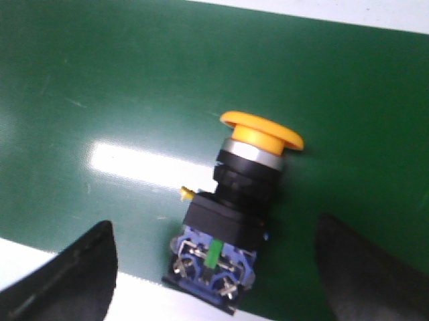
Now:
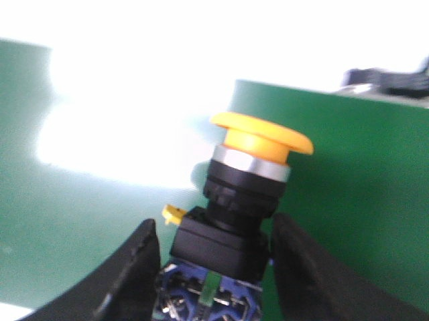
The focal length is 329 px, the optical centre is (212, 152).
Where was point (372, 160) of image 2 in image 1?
out of view
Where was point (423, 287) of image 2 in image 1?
out of view
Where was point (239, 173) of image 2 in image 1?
moved
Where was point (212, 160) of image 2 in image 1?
moved
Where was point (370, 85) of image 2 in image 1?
out of view
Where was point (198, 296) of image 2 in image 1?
moved
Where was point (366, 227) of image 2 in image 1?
out of view
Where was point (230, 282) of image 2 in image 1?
moved
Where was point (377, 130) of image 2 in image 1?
out of view
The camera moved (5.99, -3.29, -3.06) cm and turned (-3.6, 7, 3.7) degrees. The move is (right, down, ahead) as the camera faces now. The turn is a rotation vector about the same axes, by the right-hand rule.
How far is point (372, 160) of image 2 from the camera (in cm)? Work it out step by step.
In image 1: out of view, so can't triangulate
Depth by eye ~ 19.3 cm
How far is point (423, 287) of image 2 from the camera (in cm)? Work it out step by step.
In image 1: out of view, so can't triangulate
Depth by eye ~ 18.9 cm
